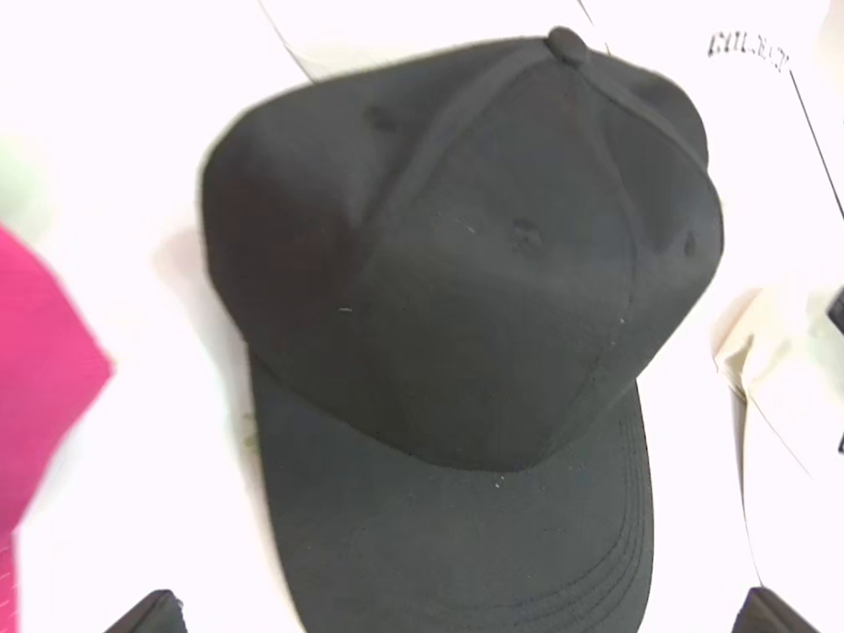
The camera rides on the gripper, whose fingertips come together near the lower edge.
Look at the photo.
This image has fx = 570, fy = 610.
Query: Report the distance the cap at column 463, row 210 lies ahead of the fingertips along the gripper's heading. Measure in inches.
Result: 3.5 inches
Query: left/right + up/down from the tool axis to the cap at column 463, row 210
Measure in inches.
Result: left by 0.0 inches, then up by 1.5 inches
